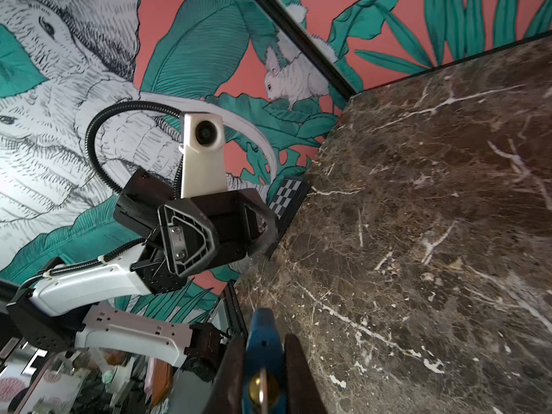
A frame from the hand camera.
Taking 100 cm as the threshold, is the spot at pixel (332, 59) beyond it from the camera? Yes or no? no
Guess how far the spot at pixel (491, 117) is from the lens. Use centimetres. 37.8 cm
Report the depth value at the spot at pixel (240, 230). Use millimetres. 243 mm
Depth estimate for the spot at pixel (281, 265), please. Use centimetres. 61.5 cm
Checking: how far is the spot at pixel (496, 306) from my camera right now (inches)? 10.3 in
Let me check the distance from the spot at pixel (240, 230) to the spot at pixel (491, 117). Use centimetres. 41.4 cm
